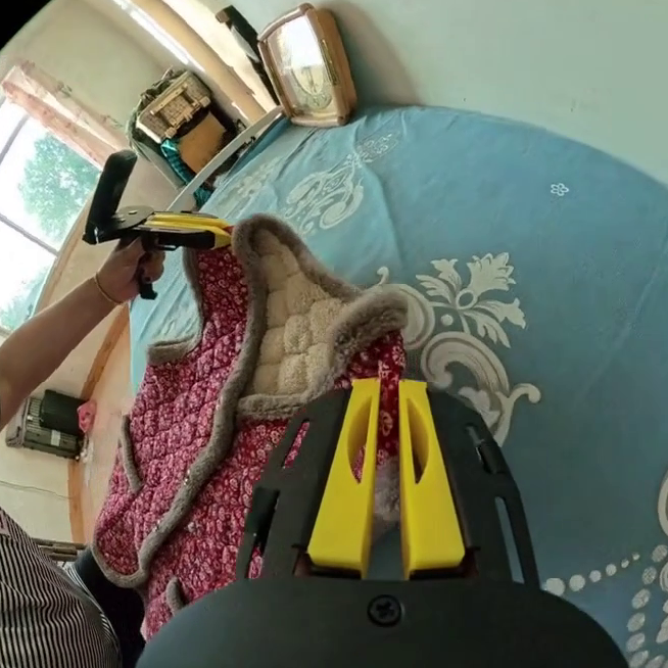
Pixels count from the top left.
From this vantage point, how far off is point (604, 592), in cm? approx. 10.5 centimeters
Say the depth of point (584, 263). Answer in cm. approx. 25.7 centimeters
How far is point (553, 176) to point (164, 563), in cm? approx. 91.4 centimeters
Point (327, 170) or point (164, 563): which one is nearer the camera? point (164, 563)
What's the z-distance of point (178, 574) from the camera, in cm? approx. 33.4 centimeters
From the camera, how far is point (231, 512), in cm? approx. 33.6 centimeters
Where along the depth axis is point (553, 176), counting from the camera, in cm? approx. 33.1 centimeters
